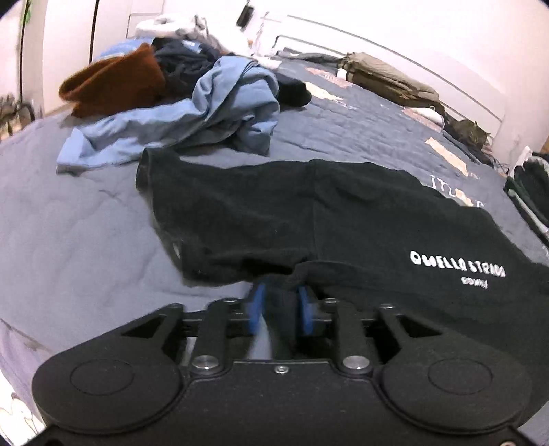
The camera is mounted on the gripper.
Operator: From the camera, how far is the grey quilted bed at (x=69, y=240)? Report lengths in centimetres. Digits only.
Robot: 16.1
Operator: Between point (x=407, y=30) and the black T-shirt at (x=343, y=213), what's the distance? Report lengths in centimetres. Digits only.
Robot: 175.8
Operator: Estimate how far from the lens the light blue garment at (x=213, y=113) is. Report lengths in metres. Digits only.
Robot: 0.271
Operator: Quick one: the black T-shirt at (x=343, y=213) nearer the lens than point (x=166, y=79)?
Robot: yep
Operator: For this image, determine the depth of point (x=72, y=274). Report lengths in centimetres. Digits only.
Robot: 14.4
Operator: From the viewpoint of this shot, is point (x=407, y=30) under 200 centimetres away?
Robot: yep
